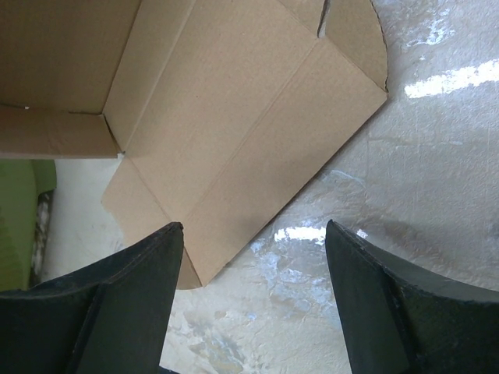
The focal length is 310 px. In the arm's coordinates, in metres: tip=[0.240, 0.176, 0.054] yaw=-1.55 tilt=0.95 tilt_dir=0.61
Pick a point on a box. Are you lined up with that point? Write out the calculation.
Box: pixel (228, 99)
Spot straight below the gripper: (296, 214)
Gap right in the picture: about -0.050 m
Gap up in the picture: about 0.070 m
Picture right, in the arm's axes = (cos(yaw), sin(yaw)) = (cos(-1.55), sin(-1.55)) = (0.021, -1.000)
Picture up, in the arm's axes = (-sin(yaw), cos(yaw)) = (1.000, 0.021)
Move = gap right * picture right + gap up * picture up = -0.050 * (0.021, -1.000) + 0.070 * (1.000, 0.021) = (0.069, 0.051) m
New position = tip + move = (0.240, 0.176) + (0.069, 0.051) = (0.309, 0.227) m
Distance to move = sqrt(0.069^2 + 0.051^2) = 0.086 m
Lined up (within 0.02 m)? 0.086 >= 0.02, so no
